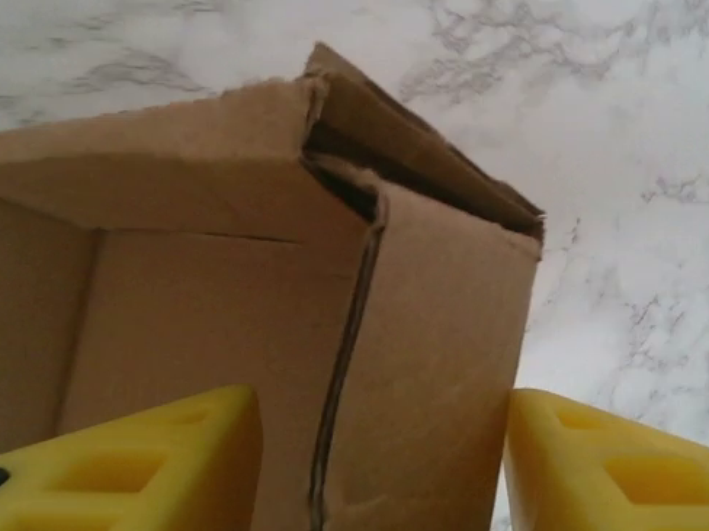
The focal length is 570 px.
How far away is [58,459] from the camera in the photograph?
0.070 meters

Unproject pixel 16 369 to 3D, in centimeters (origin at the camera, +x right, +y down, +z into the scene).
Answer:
(-10.4, 3.2, 17.9)

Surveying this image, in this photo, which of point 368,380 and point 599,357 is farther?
point 599,357

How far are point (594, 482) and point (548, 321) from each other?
0.850 feet

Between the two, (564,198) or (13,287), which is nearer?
(13,287)

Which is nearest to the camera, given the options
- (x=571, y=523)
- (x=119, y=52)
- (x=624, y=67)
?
(x=571, y=523)

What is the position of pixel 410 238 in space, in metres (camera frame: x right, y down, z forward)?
(0.007, -0.003, 0.068)

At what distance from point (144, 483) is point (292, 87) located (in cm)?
5.2

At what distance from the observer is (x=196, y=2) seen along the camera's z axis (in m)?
0.209

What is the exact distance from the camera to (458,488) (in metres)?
0.085

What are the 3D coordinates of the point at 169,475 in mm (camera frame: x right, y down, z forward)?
(-21, 24, 67)

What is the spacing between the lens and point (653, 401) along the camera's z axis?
1.194 feet

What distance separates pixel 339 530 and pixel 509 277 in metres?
0.042

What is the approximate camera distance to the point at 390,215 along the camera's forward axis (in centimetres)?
6.5

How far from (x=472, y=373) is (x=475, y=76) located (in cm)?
22.9

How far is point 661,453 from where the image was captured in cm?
7.0

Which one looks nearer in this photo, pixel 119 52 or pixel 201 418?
pixel 201 418

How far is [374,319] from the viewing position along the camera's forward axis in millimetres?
67

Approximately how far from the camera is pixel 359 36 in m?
0.244

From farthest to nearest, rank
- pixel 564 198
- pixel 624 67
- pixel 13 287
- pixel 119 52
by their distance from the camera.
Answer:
pixel 624 67 → pixel 564 198 → pixel 119 52 → pixel 13 287

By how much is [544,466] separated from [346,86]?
5.5 cm

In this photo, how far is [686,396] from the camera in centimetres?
38.5

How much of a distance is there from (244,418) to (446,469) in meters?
0.032
